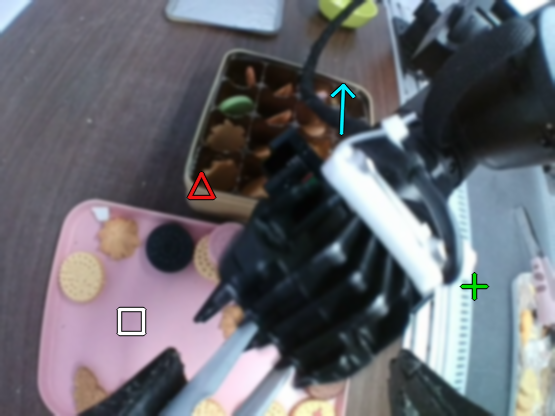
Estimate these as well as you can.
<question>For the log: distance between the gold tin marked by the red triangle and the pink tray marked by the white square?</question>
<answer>roughly 0.143 m</answer>
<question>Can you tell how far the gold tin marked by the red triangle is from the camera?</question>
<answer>roughly 0.256 m</answer>
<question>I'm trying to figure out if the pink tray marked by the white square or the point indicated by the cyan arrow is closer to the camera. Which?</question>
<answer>the pink tray marked by the white square</answer>
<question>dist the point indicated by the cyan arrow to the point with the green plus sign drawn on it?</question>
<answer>roughly 0.336 m</answer>
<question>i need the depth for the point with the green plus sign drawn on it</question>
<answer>roughly 0.360 m</answer>
